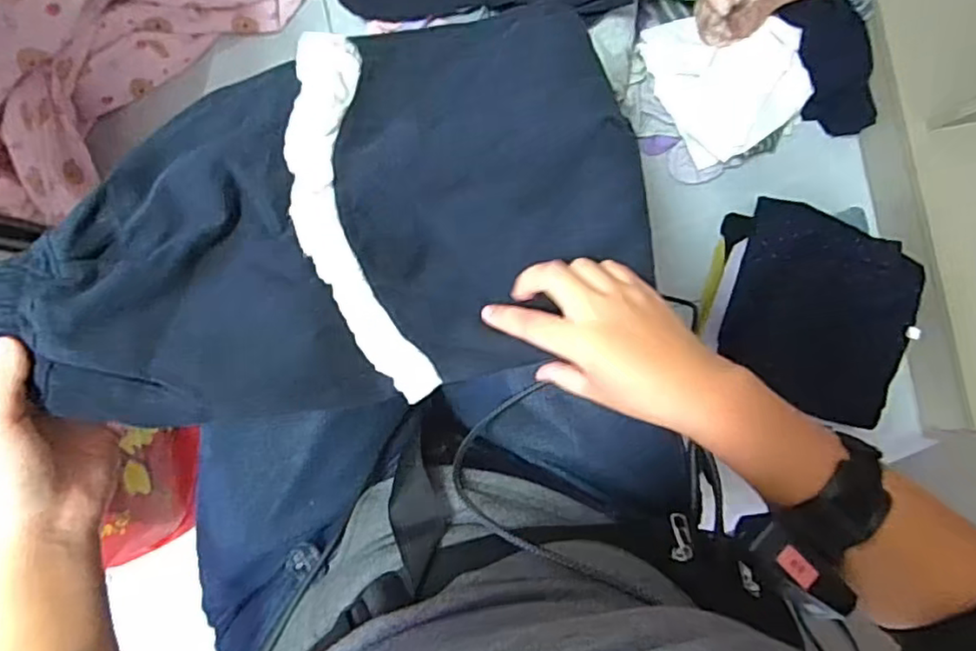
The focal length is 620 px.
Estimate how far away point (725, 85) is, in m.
0.861
